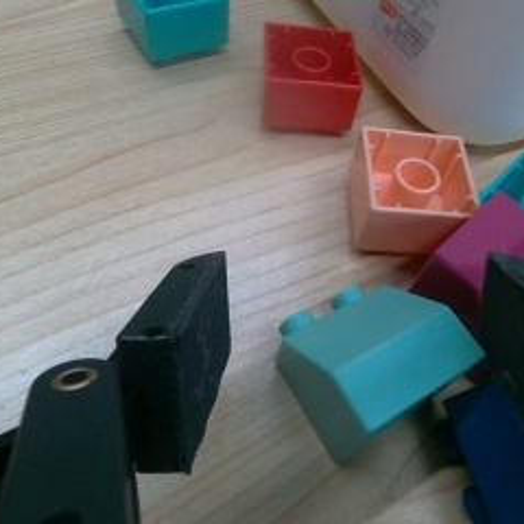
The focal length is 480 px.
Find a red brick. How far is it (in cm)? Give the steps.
Position in the image: (313, 73)
Edge pixels: (266, 77), (362, 80)
Apparent size = √((362 - 266)² + (80 - 77)²) = 96 px
Real size ≈ 3.2 cm
Depth = focal length · real size / apparent size = 480 · 3.2 / 96 = 16.0 cm
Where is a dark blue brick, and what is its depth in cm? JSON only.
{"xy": [511, 468], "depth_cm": 9.9}
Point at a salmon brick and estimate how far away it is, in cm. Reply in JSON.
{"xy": [411, 188], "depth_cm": 13.3}
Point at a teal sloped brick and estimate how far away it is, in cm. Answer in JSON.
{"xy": [376, 365], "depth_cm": 8.2}
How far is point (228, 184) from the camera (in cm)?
15.2
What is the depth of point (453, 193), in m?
0.14
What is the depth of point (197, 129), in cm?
16.2
